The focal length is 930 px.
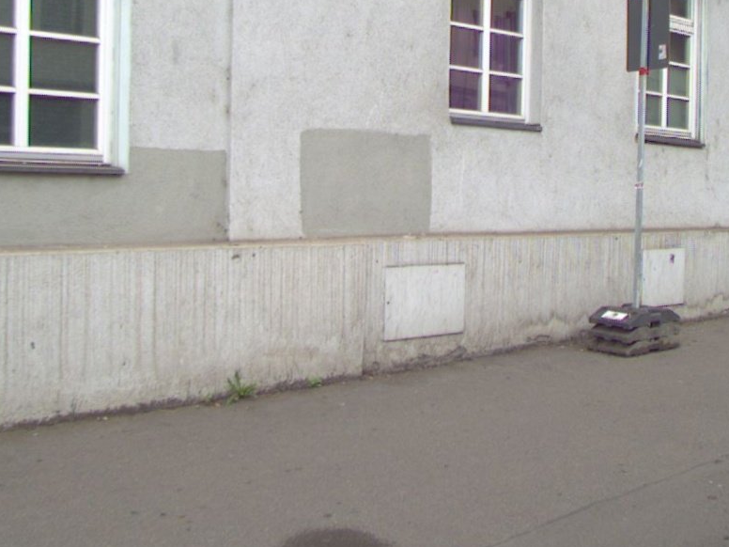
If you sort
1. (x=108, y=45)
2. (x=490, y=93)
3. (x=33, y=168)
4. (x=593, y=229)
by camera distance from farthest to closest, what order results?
1. (x=593, y=229)
2. (x=490, y=93)
3. (x=108, y=45)
4. (x=33, y=168)

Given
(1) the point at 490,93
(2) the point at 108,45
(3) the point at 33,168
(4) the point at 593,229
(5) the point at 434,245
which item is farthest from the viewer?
(4) the point at 593,229

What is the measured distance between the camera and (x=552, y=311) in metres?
8.00

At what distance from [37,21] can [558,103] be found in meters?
4.49

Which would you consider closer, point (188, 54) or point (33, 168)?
point (33, 168)

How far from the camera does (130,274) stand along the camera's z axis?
5.49m

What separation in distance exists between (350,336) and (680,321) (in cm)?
315

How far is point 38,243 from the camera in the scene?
5.30 m

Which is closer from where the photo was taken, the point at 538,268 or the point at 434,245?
the point at 434,245

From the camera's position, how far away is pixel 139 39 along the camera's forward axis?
220 inches

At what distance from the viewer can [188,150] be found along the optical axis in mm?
5832

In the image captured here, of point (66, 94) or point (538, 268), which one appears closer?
point (66, 94)

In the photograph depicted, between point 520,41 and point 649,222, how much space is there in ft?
7.42

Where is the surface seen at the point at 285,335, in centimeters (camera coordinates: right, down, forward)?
(-52, 38, 620)

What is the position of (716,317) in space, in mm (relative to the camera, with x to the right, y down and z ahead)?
(3573, 418, 9488)

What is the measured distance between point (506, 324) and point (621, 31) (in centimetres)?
298

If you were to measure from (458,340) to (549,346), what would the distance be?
1006 mm

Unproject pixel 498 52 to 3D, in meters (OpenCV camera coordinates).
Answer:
(1.17, -1.86, 8.03)

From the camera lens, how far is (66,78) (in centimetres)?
543

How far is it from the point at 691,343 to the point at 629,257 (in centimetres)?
97

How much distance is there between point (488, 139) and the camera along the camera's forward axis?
7.49m

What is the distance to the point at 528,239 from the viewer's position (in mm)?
7721

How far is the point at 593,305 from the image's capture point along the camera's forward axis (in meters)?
8.32
